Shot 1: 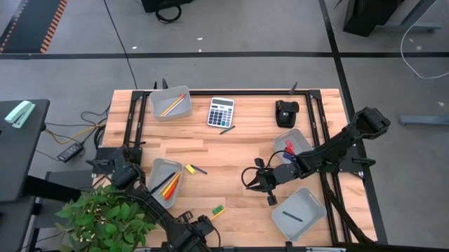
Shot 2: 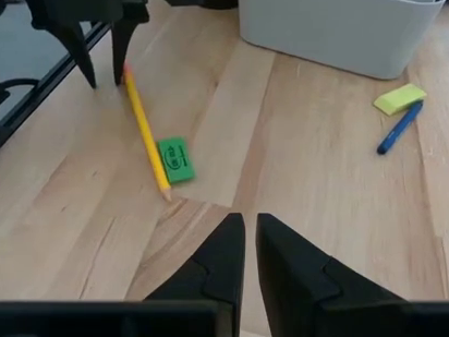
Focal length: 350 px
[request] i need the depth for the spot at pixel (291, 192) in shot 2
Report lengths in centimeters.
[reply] 26.1 cm
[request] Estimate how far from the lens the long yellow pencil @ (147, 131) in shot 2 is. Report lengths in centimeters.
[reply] 28.9 cm
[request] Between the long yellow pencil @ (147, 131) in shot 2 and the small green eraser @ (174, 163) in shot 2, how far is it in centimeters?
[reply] 4.0 cm
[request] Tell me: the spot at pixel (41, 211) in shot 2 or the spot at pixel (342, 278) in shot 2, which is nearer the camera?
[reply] The spot at pixel (342, 278) in shot 2
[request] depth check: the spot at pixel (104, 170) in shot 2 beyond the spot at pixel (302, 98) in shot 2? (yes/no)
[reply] No
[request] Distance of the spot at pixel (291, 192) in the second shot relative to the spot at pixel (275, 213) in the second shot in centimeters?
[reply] 2.3 cm
